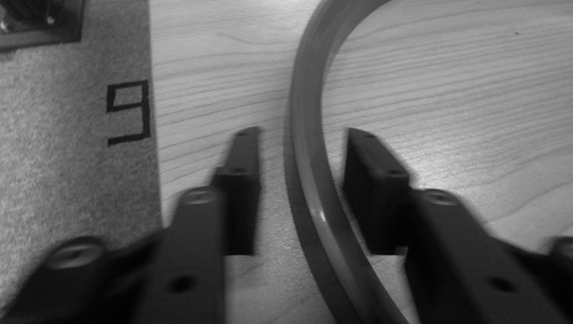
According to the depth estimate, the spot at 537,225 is 10.8 cm from the camera.
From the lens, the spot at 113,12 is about 104.5 cm away.
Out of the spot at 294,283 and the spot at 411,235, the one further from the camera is the spot at 294,283.
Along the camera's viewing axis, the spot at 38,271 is 5.3 cm out.
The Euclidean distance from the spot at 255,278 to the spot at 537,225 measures 10.5 cm.
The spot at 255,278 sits 9.6 cm from the camera.
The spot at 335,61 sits 13.9 cm from the camera.
